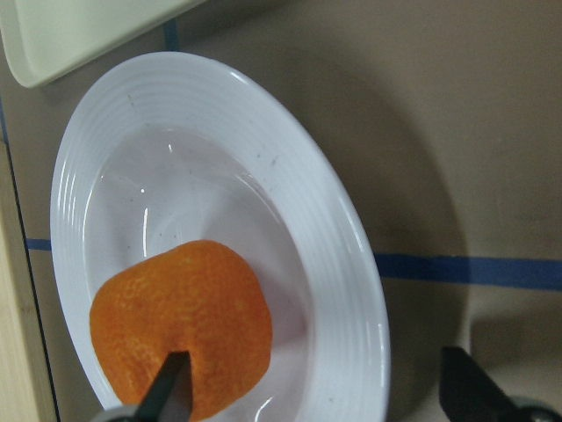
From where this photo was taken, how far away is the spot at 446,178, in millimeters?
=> Maybe 141 millimeters.
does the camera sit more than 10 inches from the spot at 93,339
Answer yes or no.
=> no
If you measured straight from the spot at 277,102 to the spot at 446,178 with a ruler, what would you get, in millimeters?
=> I get 64 millimeters.
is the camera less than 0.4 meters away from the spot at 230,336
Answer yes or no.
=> yes
